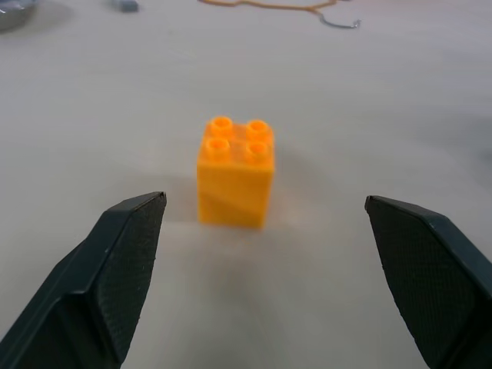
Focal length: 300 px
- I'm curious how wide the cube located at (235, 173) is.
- 3.3 cm
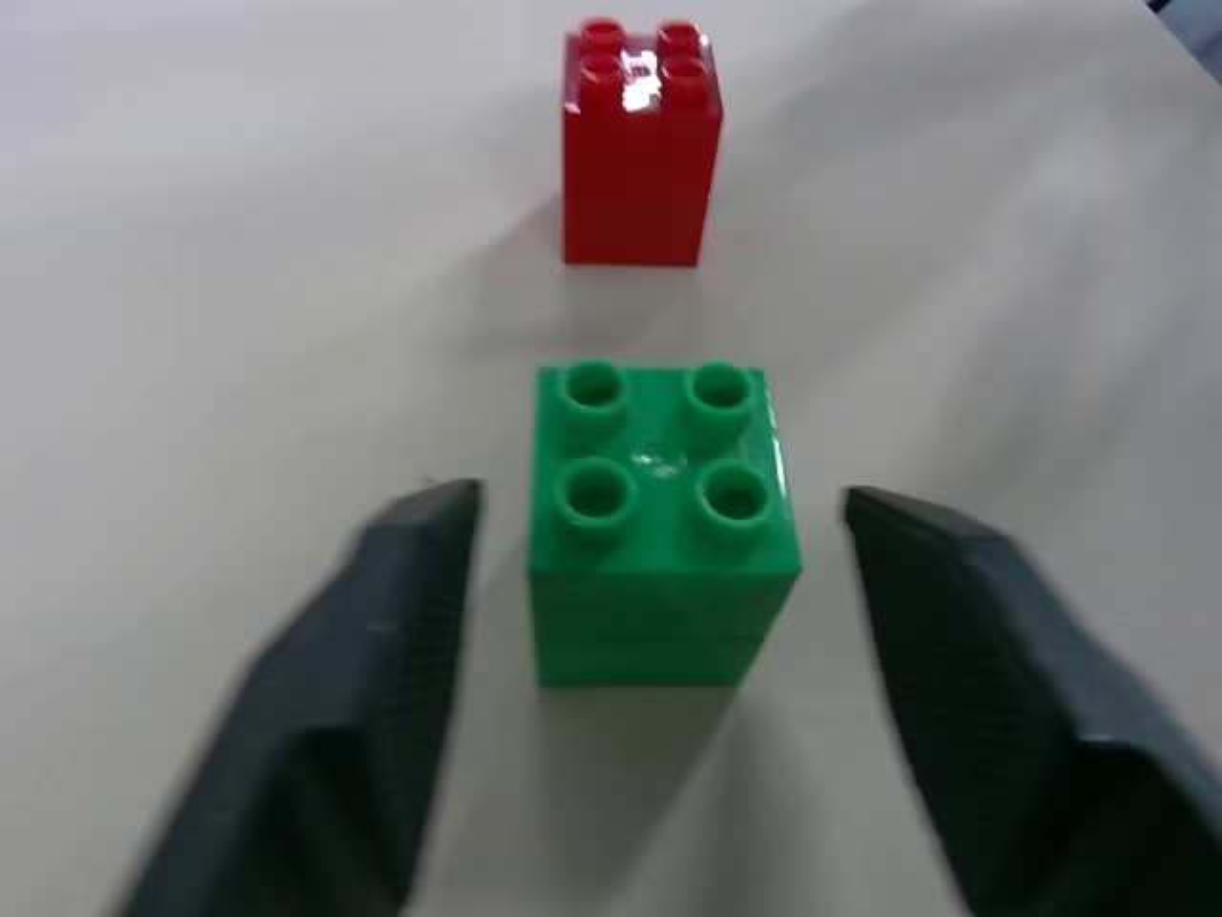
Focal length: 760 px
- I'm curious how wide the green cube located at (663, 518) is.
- 3.2 cm
